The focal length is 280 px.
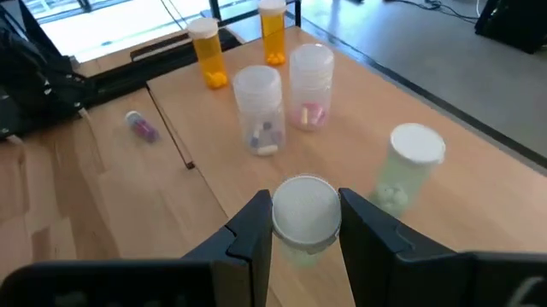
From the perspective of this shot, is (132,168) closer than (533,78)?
Yes

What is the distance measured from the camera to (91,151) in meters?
0.431

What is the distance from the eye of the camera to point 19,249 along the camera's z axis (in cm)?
33.1

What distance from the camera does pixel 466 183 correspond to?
191 mm

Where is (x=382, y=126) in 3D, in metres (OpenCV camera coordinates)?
(0.086, -0.023, 0.231)

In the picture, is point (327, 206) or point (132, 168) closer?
point (327, 206)

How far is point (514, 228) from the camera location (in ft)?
0.553

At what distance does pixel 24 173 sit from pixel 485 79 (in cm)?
233.5

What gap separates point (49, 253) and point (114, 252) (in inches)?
3.18

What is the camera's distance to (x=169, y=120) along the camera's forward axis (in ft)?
0.819

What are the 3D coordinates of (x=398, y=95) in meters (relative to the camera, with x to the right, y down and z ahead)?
(0.111, -0.054, 0.257)

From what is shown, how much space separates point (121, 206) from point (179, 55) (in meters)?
0.353

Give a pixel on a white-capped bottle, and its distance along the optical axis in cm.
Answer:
(303, 213), 9.6 cm

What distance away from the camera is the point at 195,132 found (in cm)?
23.7

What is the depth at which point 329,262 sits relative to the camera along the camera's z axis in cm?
16.1

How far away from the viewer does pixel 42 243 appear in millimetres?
334

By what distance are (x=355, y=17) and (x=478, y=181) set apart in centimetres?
269.8

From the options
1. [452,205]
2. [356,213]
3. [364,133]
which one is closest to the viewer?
[356,213]
